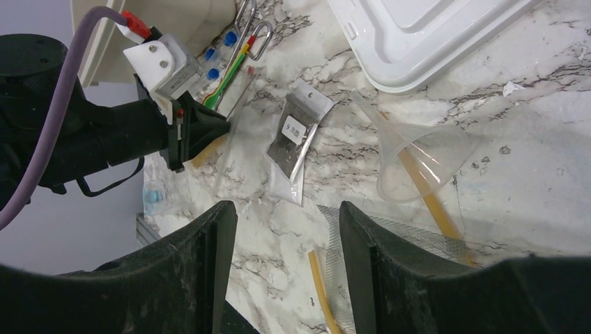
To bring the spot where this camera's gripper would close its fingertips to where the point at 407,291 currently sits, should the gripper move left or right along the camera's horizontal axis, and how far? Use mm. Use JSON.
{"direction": "right", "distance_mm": 26}

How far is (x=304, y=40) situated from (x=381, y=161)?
0.150m

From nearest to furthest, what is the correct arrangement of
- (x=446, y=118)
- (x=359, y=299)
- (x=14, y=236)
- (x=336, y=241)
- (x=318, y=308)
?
(x=359, y=299)
(x=446, y=118)
(x=336, y=241)
(x=318, y=308)
(x=14, y=236)

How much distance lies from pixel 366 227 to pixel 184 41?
0.402m

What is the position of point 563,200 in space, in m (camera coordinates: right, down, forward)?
(0.147, 0.017, 0.165)

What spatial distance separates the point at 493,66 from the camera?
0.608 feet

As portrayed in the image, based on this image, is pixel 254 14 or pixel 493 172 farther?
pixel 254 14

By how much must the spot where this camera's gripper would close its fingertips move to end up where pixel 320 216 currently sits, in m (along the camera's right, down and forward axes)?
(0.028, 0.028, 0.153)

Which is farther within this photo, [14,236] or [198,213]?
[14,236]

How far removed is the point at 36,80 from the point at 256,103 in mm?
211

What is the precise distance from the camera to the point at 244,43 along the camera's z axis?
38.5 centimetres

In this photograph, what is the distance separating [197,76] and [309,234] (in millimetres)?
187

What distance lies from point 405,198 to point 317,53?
0.162 meters

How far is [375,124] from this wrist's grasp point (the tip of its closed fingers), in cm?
12.1

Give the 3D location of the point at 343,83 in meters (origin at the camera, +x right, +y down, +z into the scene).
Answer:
(0.042, -0.077, 0.272)

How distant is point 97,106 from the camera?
0.269m

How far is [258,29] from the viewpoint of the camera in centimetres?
35.8

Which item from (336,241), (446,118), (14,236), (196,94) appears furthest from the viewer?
(14,236)

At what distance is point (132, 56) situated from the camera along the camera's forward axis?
0.821 feet

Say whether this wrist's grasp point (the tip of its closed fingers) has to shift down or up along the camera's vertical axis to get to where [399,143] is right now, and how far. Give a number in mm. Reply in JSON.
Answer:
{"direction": "up", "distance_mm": 38}

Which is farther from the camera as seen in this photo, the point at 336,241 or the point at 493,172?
the point at 336,241

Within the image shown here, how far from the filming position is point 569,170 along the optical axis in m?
0.162

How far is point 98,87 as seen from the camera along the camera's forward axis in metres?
0.680

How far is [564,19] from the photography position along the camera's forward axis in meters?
0.161

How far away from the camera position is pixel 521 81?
0.576 ft

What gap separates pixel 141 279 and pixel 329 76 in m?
0.256

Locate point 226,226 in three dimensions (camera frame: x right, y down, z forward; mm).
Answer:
(-30, 25, 129)
